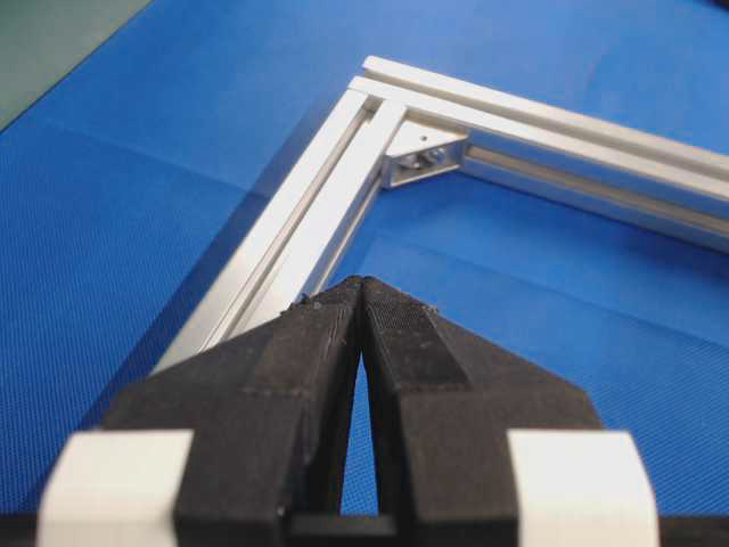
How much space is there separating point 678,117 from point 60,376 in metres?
0.297

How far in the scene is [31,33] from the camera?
0.347m

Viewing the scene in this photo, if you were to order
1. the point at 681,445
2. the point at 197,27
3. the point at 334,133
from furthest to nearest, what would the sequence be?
the point at 197,27
the point at 334,133
the point at 681,445

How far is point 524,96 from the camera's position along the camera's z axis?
13.65 inches

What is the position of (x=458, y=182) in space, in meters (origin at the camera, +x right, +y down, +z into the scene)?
(0.046, -0.037, 0.308)

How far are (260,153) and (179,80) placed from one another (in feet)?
0.218

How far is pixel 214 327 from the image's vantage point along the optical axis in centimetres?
20.9

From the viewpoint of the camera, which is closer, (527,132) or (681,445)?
(681,445)

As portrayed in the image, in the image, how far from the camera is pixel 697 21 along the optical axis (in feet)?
1.344

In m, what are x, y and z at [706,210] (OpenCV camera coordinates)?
(0.141, -0.023, 0.287)

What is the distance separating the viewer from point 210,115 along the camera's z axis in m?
0.326

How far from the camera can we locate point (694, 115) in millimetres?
351

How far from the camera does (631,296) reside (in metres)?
0.278

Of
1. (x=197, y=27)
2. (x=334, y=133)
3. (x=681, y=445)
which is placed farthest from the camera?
(x=197, y=27)

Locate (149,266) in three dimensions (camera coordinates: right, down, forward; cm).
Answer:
(-7.4, -0.1, 26.7)

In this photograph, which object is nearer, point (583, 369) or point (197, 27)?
point (583, 369)

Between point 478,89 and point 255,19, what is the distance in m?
0.142

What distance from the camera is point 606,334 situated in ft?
0.868

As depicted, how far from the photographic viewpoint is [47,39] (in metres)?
0.347

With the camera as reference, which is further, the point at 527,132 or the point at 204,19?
the point at 204,19

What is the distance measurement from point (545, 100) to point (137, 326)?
0.218 metres

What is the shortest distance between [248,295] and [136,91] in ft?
0.520

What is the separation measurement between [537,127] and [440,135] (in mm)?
39
